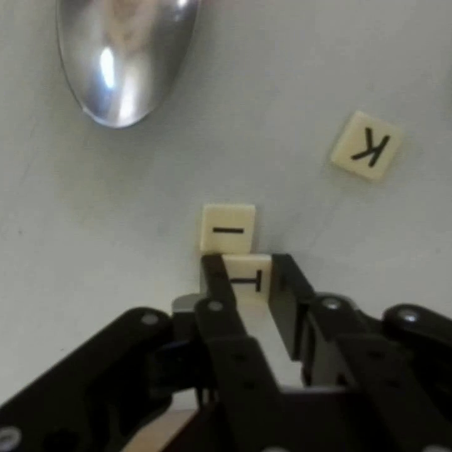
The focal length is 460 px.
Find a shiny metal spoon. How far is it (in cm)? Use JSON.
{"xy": [123, 36], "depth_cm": 12.3}
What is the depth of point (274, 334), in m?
0.19
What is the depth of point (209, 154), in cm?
15.8
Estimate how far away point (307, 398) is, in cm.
9.3
